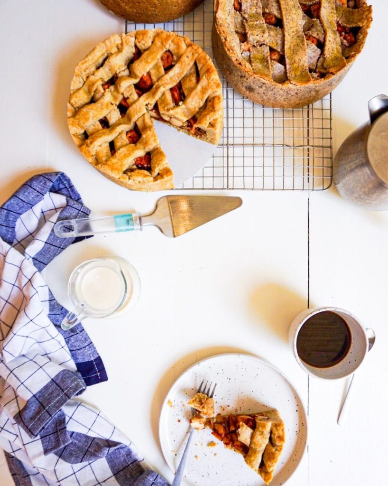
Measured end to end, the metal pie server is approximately 251 mm.
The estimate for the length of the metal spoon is 134 mm.
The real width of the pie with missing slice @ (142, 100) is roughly 201 mm.
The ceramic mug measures 91 mm across.
